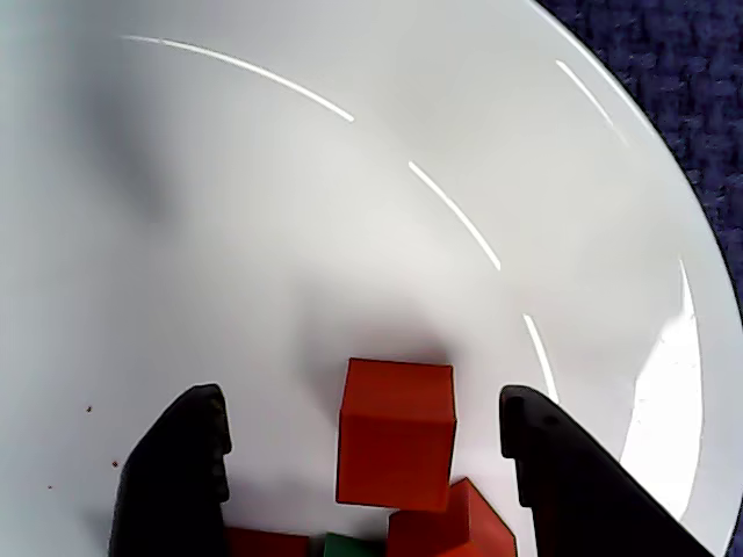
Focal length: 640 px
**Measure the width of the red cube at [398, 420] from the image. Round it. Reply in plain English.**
About 2 centimeters across.

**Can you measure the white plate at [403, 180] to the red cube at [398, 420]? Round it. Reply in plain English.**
About 5 centimeters, straight-line.

